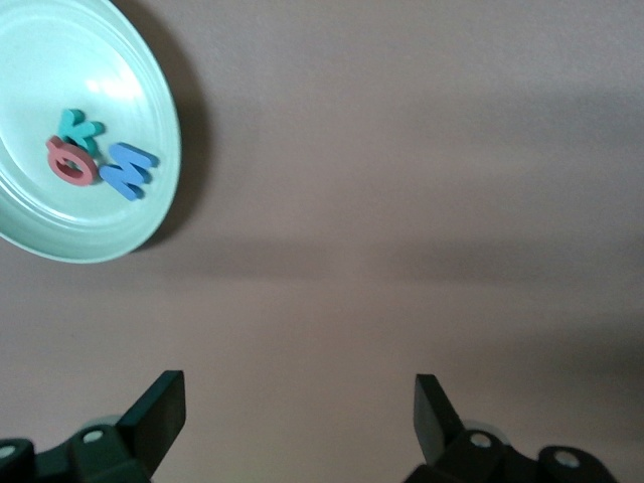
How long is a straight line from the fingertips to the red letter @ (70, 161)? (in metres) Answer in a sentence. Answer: It's 0.244 m.
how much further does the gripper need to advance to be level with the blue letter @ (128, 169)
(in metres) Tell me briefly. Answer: 0.127 m ahead.
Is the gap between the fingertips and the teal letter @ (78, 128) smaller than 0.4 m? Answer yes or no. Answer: yes
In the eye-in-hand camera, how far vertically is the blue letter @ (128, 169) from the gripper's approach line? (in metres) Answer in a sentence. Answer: Offset is 0.107 m up.
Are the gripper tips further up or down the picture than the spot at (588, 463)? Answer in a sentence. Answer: In the picture, the gripper tips appear further up.
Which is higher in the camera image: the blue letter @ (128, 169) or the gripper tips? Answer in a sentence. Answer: The blue letter @ (128, 169) is higher in the camera image.
